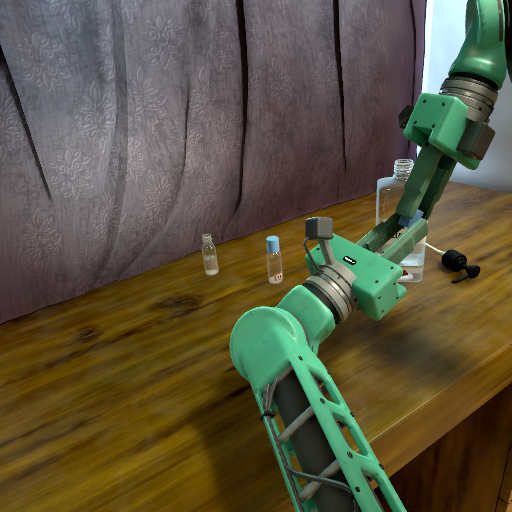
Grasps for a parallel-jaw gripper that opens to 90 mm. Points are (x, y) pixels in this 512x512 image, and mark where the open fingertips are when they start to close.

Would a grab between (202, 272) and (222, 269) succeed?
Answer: Yes

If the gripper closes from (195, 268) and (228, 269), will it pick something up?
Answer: Yes

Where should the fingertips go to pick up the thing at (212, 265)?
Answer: [[199, 270], [223, 267]]

